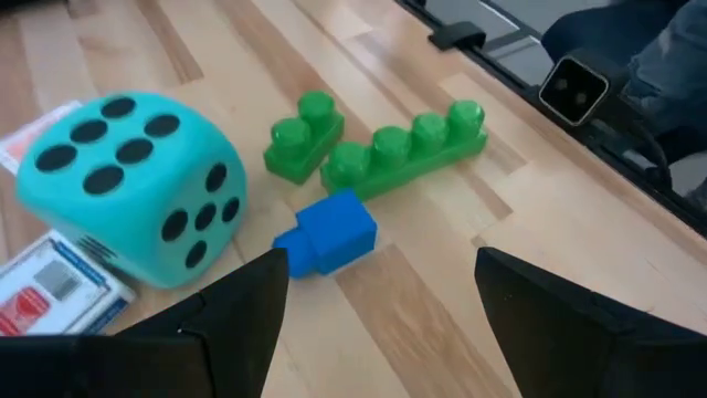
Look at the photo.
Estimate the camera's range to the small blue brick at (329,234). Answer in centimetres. It's roughly 20.2cm from the lens.
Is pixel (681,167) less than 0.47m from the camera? Yes.
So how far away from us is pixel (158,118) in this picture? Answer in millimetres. About 179mm from the camera.
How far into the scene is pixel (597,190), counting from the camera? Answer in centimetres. 26.5cm from the camera.
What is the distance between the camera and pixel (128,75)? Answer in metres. I'd say 0.320m.
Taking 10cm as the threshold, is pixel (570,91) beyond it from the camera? Yes.
